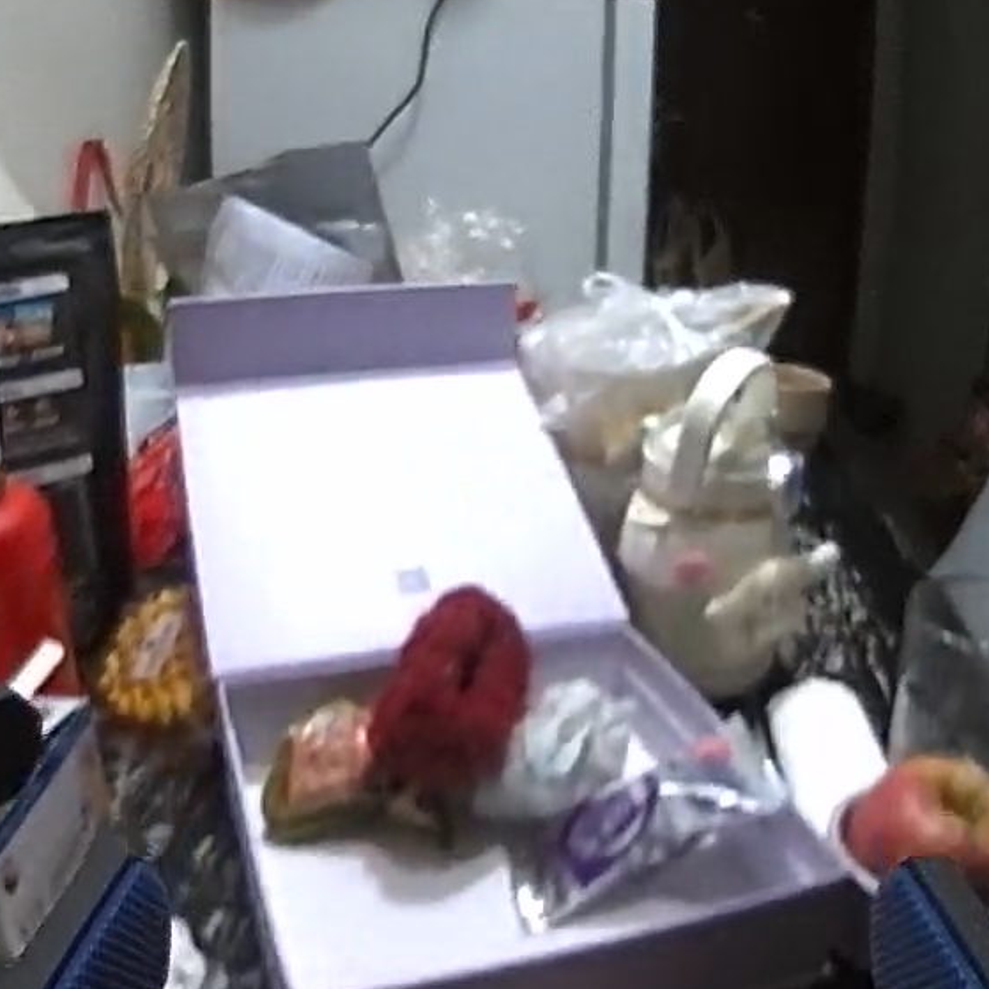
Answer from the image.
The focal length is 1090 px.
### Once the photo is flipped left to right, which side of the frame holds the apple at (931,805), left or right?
Left

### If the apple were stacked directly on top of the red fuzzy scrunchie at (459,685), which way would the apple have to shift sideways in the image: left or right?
Left

